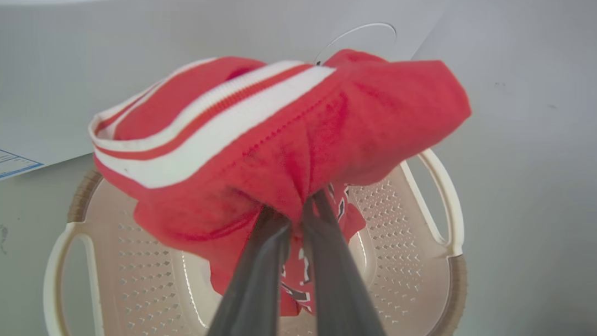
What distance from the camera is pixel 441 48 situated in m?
0.468

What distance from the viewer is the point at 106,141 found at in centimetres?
11.5

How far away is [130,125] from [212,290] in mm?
276

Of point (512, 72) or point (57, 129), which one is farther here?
point (512, 72)

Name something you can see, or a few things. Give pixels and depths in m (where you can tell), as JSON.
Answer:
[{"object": "red jersey", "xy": [380, 109]}, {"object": "basket", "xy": [449, 284], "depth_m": 0.212}]

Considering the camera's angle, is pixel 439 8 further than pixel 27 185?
No

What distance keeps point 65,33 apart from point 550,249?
1.966 ft

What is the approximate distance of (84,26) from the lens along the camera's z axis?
0.195 meters

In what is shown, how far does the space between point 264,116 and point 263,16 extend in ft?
0.641

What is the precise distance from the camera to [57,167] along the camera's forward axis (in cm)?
37.6

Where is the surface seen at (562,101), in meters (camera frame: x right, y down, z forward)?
(0.454, -0.114, 0.445)

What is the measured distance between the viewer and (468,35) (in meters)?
0.481

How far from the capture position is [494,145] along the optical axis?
1.363 ft

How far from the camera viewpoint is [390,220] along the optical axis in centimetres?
29.5

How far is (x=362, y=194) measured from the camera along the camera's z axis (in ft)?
1.094

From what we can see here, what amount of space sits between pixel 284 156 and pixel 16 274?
0.462m

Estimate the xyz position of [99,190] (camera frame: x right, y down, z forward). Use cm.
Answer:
(-17.0, 1.9, 23.2)
